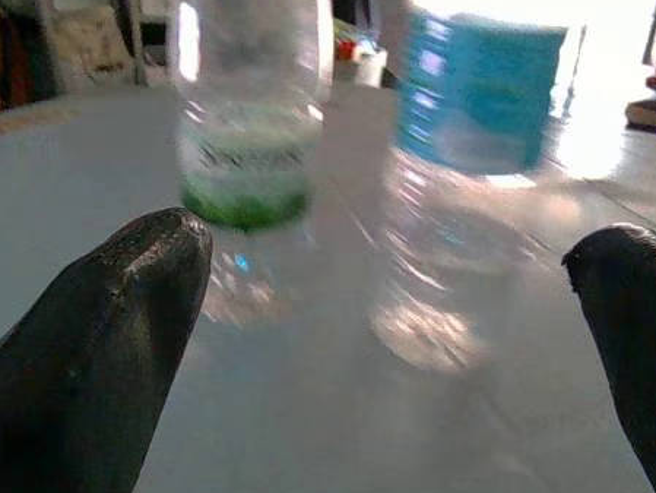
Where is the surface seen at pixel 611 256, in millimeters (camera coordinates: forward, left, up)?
(92, -44, -2)

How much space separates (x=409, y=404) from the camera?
9.48 inches

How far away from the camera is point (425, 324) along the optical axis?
0.281 meters

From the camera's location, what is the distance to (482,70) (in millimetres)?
194

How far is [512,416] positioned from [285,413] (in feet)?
0.293

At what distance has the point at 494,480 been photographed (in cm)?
21.0

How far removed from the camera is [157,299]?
0.262 feet

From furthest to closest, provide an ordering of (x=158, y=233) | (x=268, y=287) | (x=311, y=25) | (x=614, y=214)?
(x=614, y=214), (x=268, y=287), (x=311, y=25), (x=158, y=233)

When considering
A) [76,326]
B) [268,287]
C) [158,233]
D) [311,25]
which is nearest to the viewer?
[76,326]

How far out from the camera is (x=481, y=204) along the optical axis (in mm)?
215

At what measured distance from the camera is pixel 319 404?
0.239 metres

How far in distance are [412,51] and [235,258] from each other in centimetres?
10.6

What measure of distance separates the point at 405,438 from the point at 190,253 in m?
0.158

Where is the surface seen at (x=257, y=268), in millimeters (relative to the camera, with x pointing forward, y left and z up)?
(244, 28, -9)

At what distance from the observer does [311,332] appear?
274 millimetres

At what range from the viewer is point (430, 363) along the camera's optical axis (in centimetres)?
26.0

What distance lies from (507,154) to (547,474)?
11.4cm

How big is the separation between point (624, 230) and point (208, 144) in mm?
160

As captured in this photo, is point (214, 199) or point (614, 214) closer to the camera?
point (214, 199)

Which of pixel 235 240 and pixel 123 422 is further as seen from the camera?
pixel 235 240

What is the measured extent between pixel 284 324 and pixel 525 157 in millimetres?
133

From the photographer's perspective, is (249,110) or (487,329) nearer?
(249,110)

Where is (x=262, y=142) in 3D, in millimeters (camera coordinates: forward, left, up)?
(215, 24, 38)
